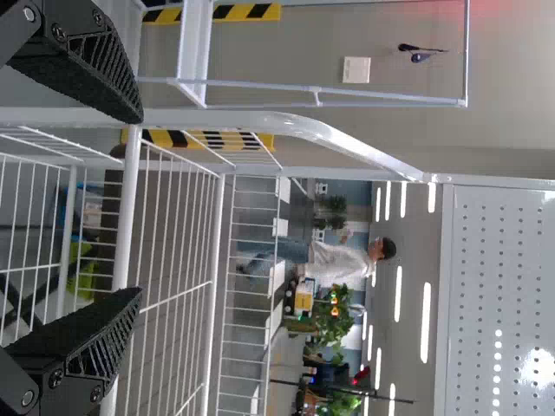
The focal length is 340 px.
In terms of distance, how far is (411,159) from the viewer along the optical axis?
5.545ft

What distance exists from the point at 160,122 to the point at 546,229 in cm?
52.8

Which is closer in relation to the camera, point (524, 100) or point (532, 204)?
point (532, 204)

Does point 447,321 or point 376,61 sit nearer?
point 447,321

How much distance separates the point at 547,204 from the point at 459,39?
1.32 metres

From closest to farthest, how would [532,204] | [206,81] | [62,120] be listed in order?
[62,120] → [532,204] → [206,81]

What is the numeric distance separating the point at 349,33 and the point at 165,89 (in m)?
0.94

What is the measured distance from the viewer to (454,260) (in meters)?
0.49

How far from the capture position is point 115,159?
22.51 inches

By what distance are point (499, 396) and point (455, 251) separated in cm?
20.8

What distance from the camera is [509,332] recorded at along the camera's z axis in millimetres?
476

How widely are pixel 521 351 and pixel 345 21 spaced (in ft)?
5.10

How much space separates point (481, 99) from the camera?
4.777 feet

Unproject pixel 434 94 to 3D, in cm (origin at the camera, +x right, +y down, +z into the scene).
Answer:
(69.6, -48.9, 149.2)

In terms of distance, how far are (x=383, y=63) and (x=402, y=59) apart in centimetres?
8.5

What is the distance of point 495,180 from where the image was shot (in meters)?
0.49

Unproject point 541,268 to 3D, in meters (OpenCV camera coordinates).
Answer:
(0.374, 0.090, 0.476)

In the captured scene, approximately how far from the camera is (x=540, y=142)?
4.590ft

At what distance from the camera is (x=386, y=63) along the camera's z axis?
154.3cm

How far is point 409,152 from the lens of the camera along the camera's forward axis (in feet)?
5.19

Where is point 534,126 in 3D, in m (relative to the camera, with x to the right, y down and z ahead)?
(1.077, -0.325, 1.408)

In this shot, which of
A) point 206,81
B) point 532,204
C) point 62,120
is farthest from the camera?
point 206,81

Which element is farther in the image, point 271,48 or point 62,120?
point 271,48
